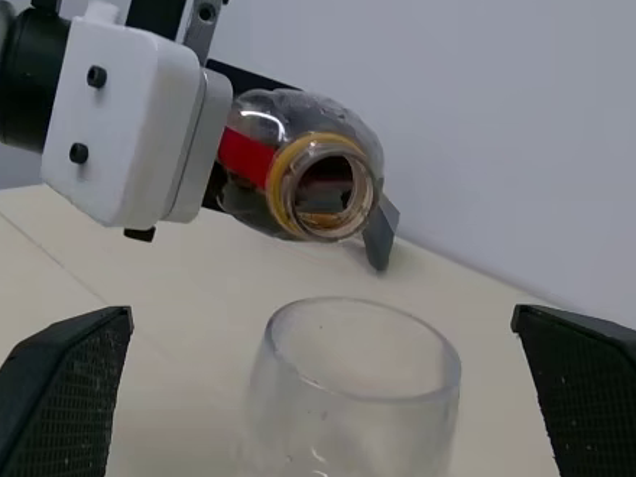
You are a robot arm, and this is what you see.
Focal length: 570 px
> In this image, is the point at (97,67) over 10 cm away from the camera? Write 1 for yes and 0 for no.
1
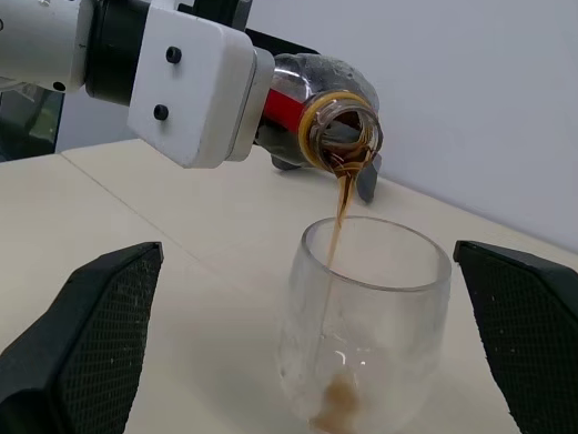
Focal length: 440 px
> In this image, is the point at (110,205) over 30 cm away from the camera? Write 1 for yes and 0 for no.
1
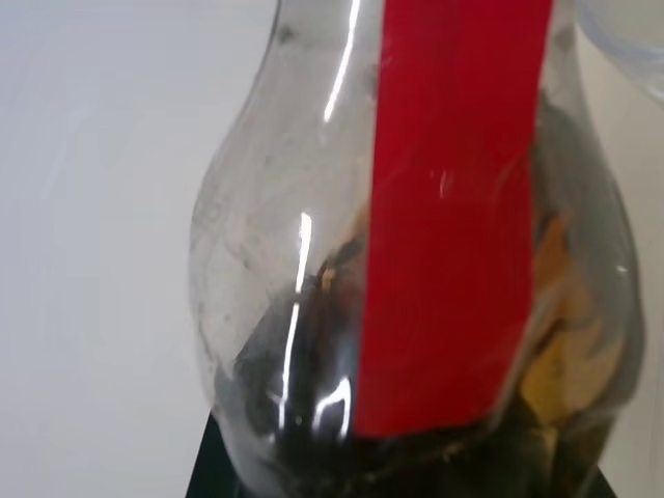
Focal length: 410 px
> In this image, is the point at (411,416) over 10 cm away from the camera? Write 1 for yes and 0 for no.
0
